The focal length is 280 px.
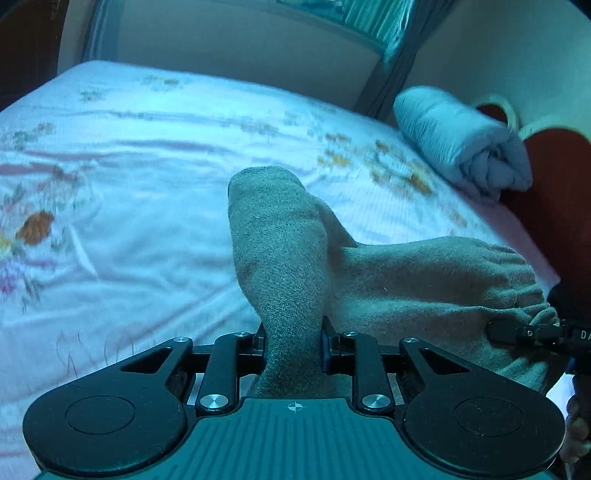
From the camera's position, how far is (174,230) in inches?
11.58

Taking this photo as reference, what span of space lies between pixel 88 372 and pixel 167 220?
0.197 meters

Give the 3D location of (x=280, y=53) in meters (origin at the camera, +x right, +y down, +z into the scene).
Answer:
(-0.080, -1.108, 1.238)

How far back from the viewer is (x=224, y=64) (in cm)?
121.0

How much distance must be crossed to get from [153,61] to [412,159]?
140.2cm

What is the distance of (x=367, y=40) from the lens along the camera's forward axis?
1.258 meters

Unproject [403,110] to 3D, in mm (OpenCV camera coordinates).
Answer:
(488, -635, 1045)

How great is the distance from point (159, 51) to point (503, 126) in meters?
1.635

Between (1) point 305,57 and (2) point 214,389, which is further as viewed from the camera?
(1) point 305,57

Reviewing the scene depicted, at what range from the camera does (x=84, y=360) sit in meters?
0.162

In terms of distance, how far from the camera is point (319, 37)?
121.4 cm

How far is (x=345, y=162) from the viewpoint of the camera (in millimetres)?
604

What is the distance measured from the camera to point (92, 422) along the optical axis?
42 mm

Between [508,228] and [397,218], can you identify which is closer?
[397,218]

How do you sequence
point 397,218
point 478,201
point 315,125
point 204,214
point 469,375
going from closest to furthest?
point 469,375, point 204,214, point 397,218, point 315,125, point 478,201

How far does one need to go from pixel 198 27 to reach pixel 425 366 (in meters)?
1.651

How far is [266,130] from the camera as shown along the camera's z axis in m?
0.587

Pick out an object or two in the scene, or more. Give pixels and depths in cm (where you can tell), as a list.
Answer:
- rolled pale-blue blanket (461, 144): 73.5 cm
- gathered waistband (517, 291)
- flowered bedsheet (147, 177): 34.2 cm
- grey-green pants (280, 258): 14.5 cm
